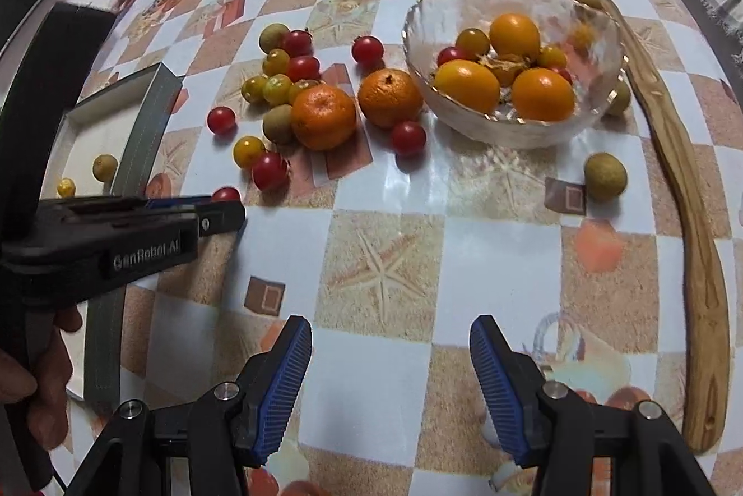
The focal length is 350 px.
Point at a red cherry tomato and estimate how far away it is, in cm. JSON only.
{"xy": [408, 138], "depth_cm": 18.3}
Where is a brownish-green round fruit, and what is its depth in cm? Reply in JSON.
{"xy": [278, 120], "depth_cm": 20.0}
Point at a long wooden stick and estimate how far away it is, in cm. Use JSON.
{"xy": [660, 120], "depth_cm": 16.4}
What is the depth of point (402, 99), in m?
0.18
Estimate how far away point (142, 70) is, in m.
0.24
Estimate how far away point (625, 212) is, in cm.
16.4
